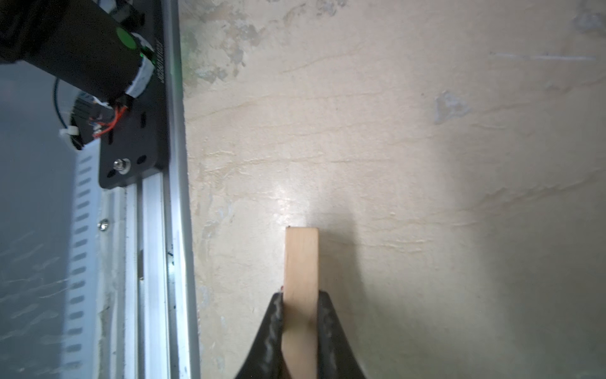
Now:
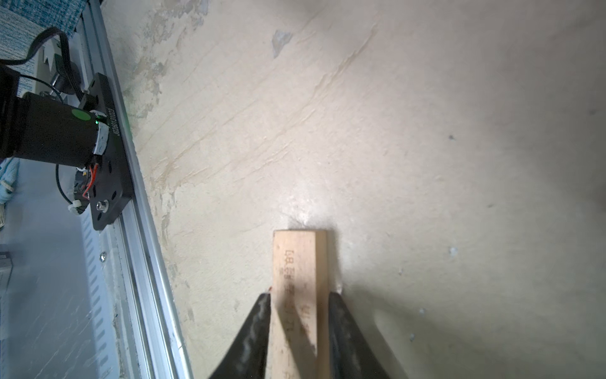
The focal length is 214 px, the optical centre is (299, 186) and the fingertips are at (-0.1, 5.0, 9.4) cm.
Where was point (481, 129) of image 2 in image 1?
out of view
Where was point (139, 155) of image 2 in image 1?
[188, 125]
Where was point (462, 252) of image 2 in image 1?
out of view
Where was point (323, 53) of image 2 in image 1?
[510, 161]
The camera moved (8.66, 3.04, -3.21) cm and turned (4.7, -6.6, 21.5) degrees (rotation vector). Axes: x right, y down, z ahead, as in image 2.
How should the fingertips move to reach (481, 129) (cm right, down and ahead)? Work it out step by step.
Same point in image 1: out of view, so can't triangulate
Depth: about 8.3 cm
Right of the camera = (x - centre x) * depth / focal length = (481 - 299) * 8.3 / 214 = 7.1 cm
Down from the camera = (y - centre y) * depth / focal length = (129 - 186) * 8.3 / 214 = -2.2 cm
Offset = (right, down, depth) - fingertips = (7.1, -2.2, 8.3) - (-0.1, 5.0, 9.4) = (7.2, -7.2, -1.1) cm
Between the fingers? no
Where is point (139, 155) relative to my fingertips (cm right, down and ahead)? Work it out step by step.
Same point in image 1: (188, 125)
Lens distortion: small
With the camera's turn undone = (188, 125) rotated by (-4.7, 6.6, -21.5) degrees = (208, 183)
Parallax in x = 208 - 139 = 69 px
Pixels from centre = 208 - 299 = -91 px
Depth = (focal length * move right - pixels from centre * move ahead) / parallax = (214 * 8.66 - (-91) * (-3.21)) / 69 = (1853.24 - 292.11) / 69 = 1561.13 / 69 = 22.6 cm
Right of the camera: about -17.0 cm
Down from the camera: about -3.0 cm
Offset = (right, down, depth) - fingertips = (-17.0, -3.0, 22.6) - (-0.1, 5.0, 9.4) = (-16.9, -8.0, 13.2) cm
Between the fingers? no
